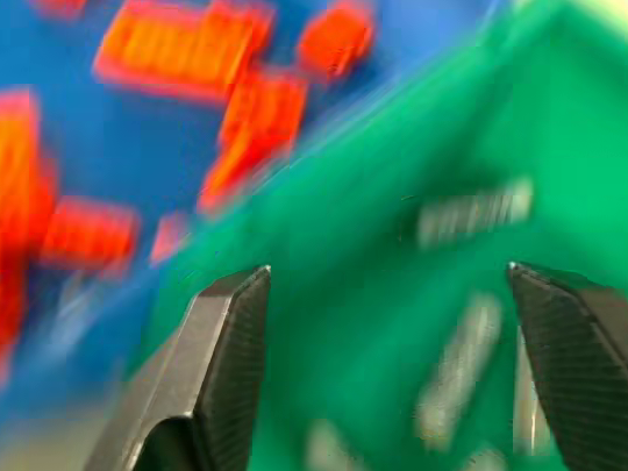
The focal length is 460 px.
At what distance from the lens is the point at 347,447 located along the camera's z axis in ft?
0.559

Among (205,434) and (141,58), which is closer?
(205,434)

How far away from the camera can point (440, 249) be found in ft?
0.682

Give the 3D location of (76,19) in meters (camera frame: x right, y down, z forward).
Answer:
(-0.126, -0.114, 0.246)

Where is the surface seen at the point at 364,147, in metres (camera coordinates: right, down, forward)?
(0.015, -0.026, 0.138)

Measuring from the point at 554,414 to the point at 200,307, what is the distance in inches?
2.55

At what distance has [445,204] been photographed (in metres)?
0.213

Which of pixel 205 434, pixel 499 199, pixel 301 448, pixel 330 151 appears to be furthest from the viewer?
pixel 499 199

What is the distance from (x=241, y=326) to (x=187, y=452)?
2.1 centimetres

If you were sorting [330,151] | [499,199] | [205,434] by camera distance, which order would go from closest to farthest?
[205,434] → [330,151] → [499,199]

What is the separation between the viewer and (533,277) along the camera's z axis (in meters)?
0.090

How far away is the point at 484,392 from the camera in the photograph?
0.181 metres

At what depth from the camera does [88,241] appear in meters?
0.185

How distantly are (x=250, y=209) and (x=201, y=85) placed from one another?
0.125 meters

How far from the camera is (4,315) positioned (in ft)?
0.539

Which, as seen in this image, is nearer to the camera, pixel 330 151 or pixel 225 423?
pixel 225 423

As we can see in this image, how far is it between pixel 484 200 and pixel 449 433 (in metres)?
0.105

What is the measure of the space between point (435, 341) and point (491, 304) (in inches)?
1.22

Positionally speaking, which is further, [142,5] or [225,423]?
[142,5]

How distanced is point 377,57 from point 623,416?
205 mm

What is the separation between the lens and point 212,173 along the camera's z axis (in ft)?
0.670

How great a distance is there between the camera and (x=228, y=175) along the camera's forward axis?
197 mm

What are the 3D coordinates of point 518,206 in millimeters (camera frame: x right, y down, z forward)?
(97, -14, 215)
